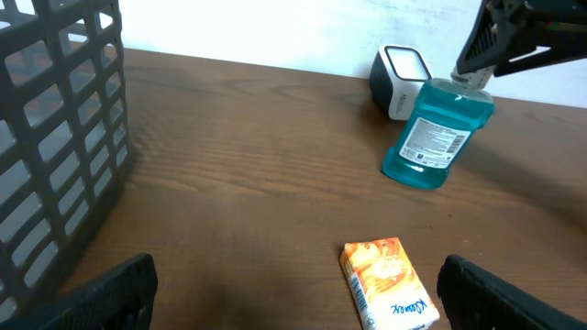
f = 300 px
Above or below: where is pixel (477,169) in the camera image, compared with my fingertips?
In the camera image, pixel (477,169) is above the fingertips.

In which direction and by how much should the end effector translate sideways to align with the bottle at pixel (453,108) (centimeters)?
15.6 centimeters right to line up with the bottle at pixel (453,108).

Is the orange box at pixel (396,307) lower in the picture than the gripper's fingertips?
Yes.

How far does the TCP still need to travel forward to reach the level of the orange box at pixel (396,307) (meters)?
Around 0.088 meters to go.

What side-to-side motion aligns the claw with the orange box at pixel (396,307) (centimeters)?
For the orange box at pixel (396,307): 8.0 centimeters right.

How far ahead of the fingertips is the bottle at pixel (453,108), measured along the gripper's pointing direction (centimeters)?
The bottle at pixel (453,108) is 21.5 centimeters ahead.

